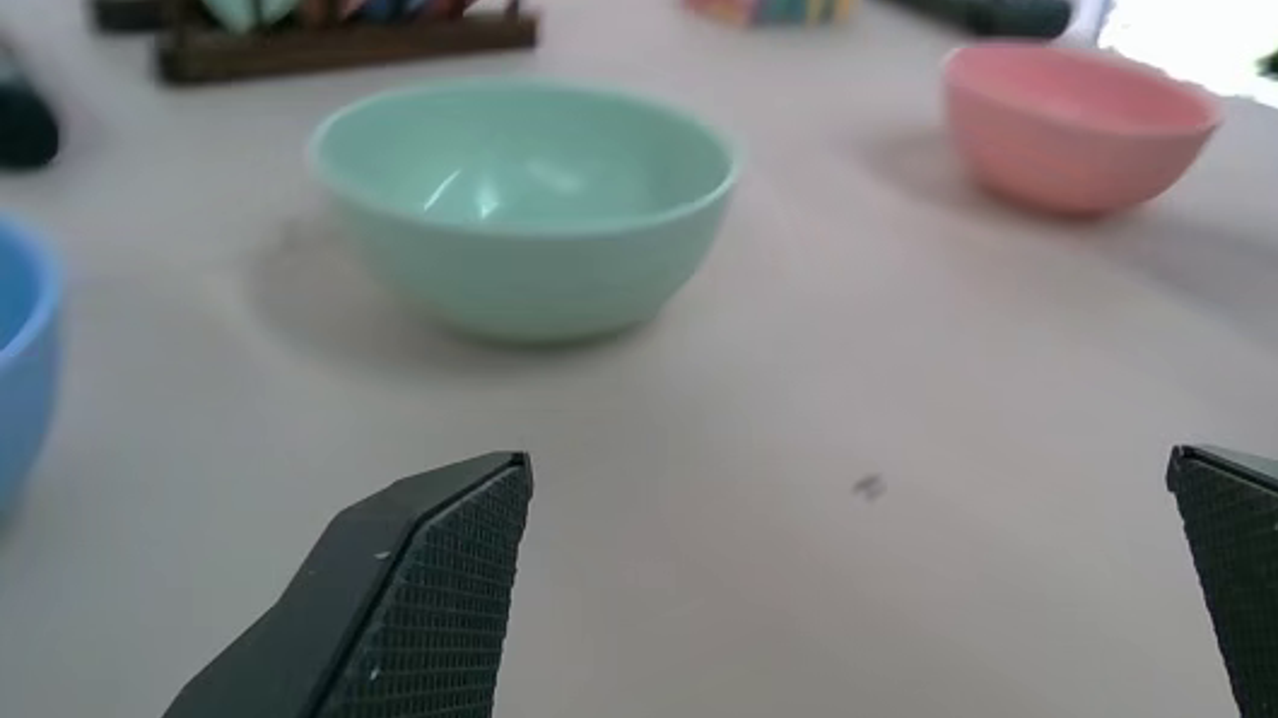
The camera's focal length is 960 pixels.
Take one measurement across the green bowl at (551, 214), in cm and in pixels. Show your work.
True size ≈ 11.2 cm
Opposite edges: (332, 195), (716, 229)
Size in pixels = √((716 − 332)² + (229 − 195)²) = 386 px
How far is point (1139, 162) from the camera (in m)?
0.423
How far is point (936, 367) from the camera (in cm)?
32.8
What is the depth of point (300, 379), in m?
0.282
